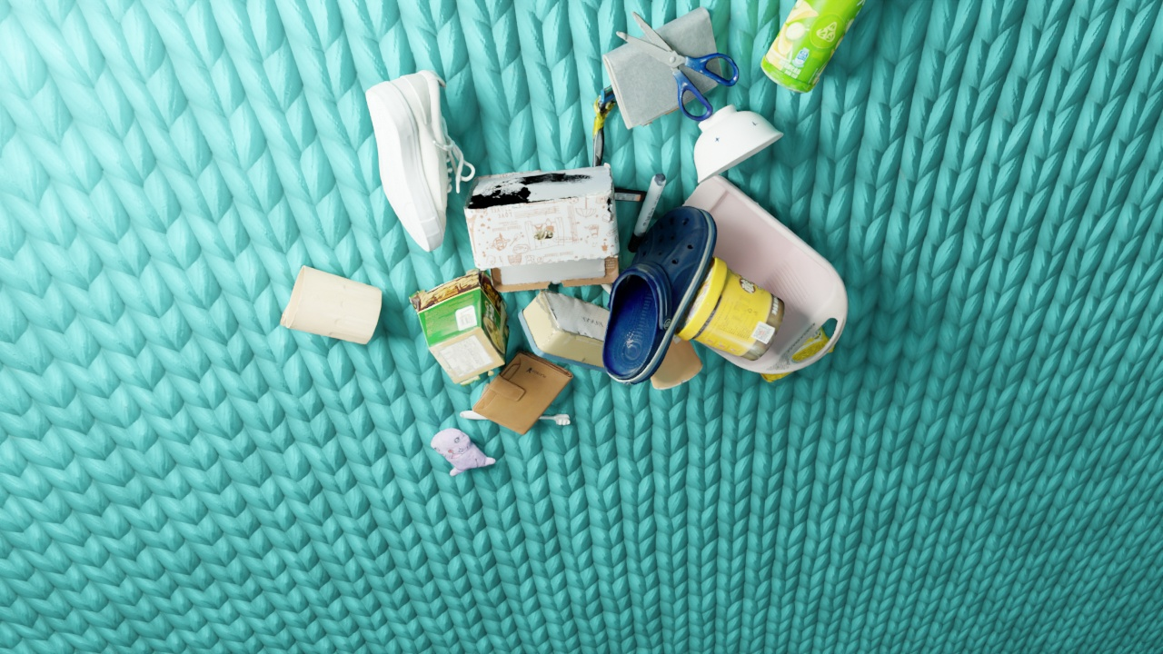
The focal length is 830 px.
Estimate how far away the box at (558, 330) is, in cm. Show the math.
Edges: (519, 318), (604, 335)
Real size ≈ 12.3 cm
Size in pixels = √((604 - 519)² + (335 - 318)²) = 87 px
Distance from the camera = focal length × real size / size in pixels = 830 × 12.3 / 87 = 117.3 cm
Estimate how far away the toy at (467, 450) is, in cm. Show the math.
Edges: (431, 441), (495, 461)
Real size ≈ 11.0 cm
Size in pixels = √((495 - 431)² + (461 - 441)²) = 67 px
Distance from the camera = focal length × real size / size in pixels = 830 × 11.0 / 67 = 136.3 cm
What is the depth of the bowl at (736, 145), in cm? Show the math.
Edges: (697, 181), (781, 132)
Real size ≈ 12.1 cm
Size in pixels = √((781 - 697)² + (181 - 132)²) = 97 px
Distance from the camera = focal length × real size / size in pixels = 830 × 12.1 / 97 = 103.5 cm
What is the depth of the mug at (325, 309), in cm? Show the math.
Edges: (290, 295), (378, 322)
Real size ≈ 12.3 cm
Size in pixels = √((378 - 290)² + (322 - 295)²) = 92 px
Distance from the camera = focal length × real size / size in pixels = 830 × 12.3 / 92 = 111.0 cm
